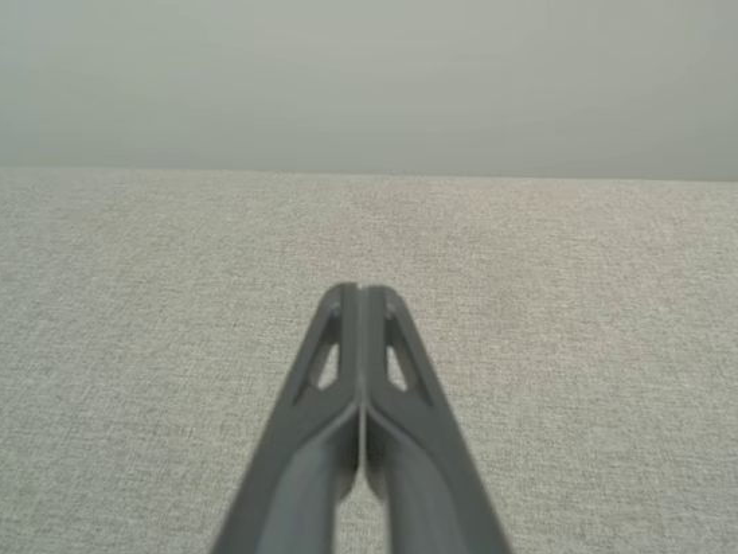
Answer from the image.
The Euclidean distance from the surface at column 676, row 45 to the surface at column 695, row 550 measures 18.6 inches.
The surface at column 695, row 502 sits 9.8 inches from the camera.
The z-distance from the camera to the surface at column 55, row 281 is 14.1 inches.
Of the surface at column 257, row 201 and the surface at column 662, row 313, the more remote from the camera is the surface at column 257, row 201.
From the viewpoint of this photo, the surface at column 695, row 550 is 9.3 inches away.
